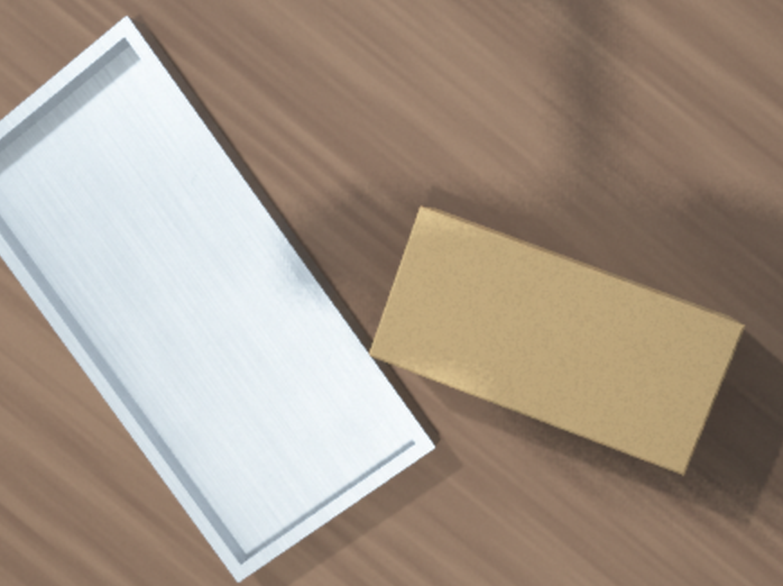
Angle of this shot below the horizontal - 78 degrees
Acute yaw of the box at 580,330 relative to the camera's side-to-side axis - 19 degrees
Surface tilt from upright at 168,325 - 90 degrees
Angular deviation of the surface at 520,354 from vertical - 90 degrees
